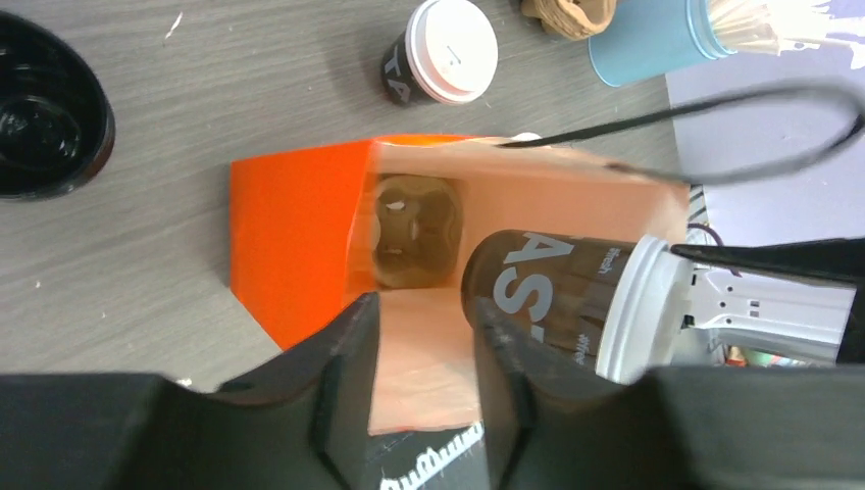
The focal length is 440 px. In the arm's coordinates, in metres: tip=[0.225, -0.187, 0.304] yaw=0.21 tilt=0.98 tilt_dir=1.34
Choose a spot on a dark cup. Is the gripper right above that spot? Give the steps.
Dark cup: pixel (55, 109)
Going straight down, the gripper lands at: (256, 262)
Offset right in the image ~ -0.132 m
Offset up in the image ~ 0.106 m
Image right, in the arm's axes = (cos(yaw), sin(yaw)) = (cos(0.21), sin(0.21)) = (0.978, 0.208)
Image up, in the arm's axes = (-sin(yaw), cos(yaw)) = (-0.208, 0.978)
Move = offset right * image right + offset up * image up = -0.132 * (0.978, 0.208) + 0.106 * (-0.208, 0.978) = (-0.151, 0.076) m
New position = tip + move = (0.225, -0.187) + (-0.151, 0.076) = (0.074, -0.111) m
Length of the move = sqrt((-0.151)**2 + 0.076**2) = 0.169 m
Lined up (within 0.02 m)? 0.169 >= 0.02, so no
